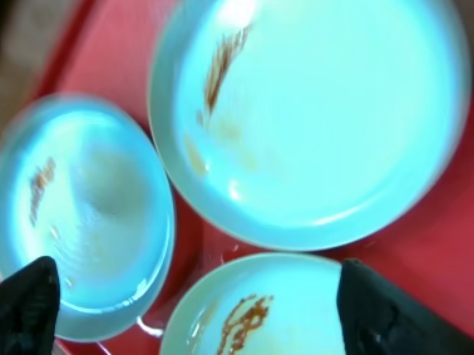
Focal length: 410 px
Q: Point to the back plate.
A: x=310, y=79
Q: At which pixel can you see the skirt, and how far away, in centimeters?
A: Not visible.
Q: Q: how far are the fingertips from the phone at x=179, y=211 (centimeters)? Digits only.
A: Not in this picture.
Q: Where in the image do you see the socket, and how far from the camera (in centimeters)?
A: Not visible.
